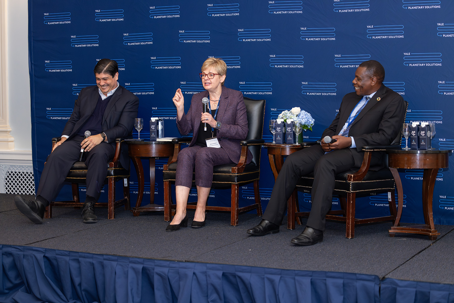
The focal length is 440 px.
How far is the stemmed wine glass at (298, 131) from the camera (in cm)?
363.7
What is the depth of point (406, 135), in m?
3.156
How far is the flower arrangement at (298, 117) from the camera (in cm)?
364.5
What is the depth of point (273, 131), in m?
3.672
